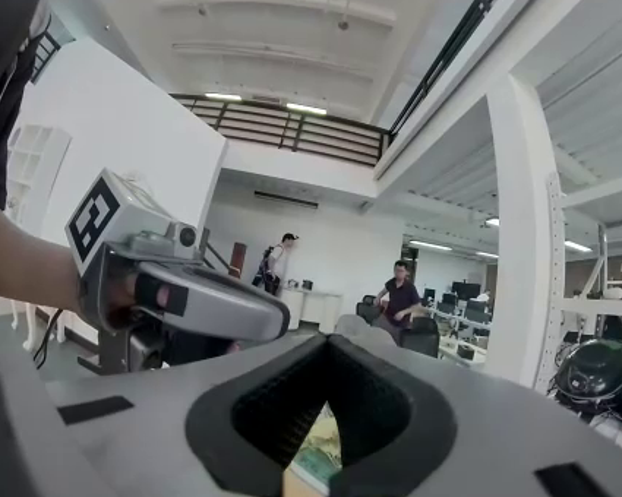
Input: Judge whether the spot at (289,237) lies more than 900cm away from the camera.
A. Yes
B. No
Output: B. No
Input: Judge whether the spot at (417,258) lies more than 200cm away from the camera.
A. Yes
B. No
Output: A. Yes
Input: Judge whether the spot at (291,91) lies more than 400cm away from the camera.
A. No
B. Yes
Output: B. Yes
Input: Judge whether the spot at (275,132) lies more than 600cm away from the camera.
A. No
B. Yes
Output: A. No
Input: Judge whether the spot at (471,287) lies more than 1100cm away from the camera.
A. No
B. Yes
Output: A. No
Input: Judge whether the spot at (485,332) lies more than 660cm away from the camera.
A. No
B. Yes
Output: A. No
